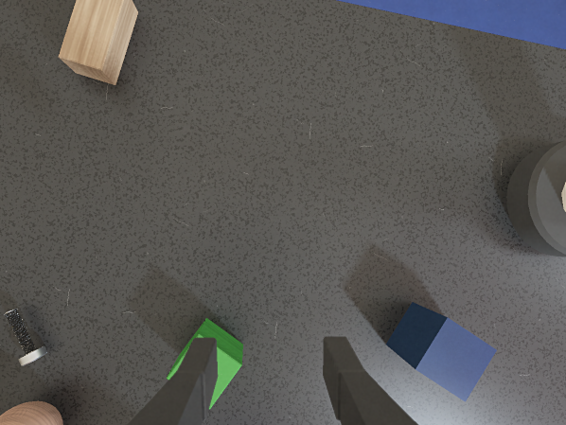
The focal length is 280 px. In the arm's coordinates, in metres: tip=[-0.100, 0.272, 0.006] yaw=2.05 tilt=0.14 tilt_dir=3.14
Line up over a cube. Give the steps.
Cube: pixel (224, 352)
Where the gripper would land: (260, 294)
Gap right in the image: about -0.024 m
Gap up in the image: about -0.028 m
Image right, in the arm's axes = (cos(yaw), sin(yaw)) = (cos(2.05), sin(2.05)) = (-0.461, 0.887)
Image up, in the arm's axes = (-sin(yaw), cos(yaw)) = (-0.887, -0.461)
Move = gap right * image right + gap up * image up = -0.024 * (-0.461, 0.887) + (-0.028) * (-0.887, -0.461) = (0.036, -0.008) m
New position = tip + move = (-0.100, 0.272) + (0.036, -0.008) = (-0.064, 0.264) m
Distance to move = sqrt(0.036^2 + (-0.008)^2) = 0.037 m
Lined up before the move (within 0.02 m)? 0.037 >= 0.02, so no
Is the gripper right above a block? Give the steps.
Block: pixel (98, 38)
Where the gripper would land: (260, 294)
Gap right in the image: about -0.106 m
Gap up in the image: about 0.179 m
Image right, in the arm's axes = (cos(yaw), sin(yaw)) = (cos(2.05), sin(2.05)) = (-0.461, 0.887)
Image up, in the arm's axes = (-sin(yaw), cos(yaw)) = (-0.887, -0.461)
Move = gap right * image right + gap up * image up = -0.106 * (-0.461, 0.887) + 0.179 * (-0.887, -0.461) = (-0.110, -0.177) m
New position = tip + move = (-0.100, 0.272) + (-0.110, -0.177) = (-0.210, 0.095) m
Distance to move = sqrt((-0.110)^2 + (-0.177)^2) = 0.208 m
Lined up (within 0.02 m)? 0.208 >= 0.02, so no
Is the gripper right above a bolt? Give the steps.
Bolt: pixel (24, 339)
Where the gripper would land: (260, 294)
Gap right in the image: about -0.164 m
Gap up in the image: about -0.024 m
Image right, in the arm's axes = (cos(yaw), sin(yaw)) = (cos(2.05), sin(2.05)) = (-0.461, 0.887)
Image up, in the arm's axes = (-sin(yaw), cos(yaw)) = (-0.887, -0.461)
Move = gap right * image right + gap up * image up = -0.164 * (-0.461, 0.887) + (-0.024) * (-0.887, -0.461) = (0.097, -0.134) m
New position = tip + move = (-0.100, 0.272) + (0.097, -0.134) = (-0.003, 0.138) m
Distance to move = sqrt(0.097^2 + (-0.134)^2) = 0.165 m
Lined up (within 0.02 m)? 0.165 >= 0.02, so no
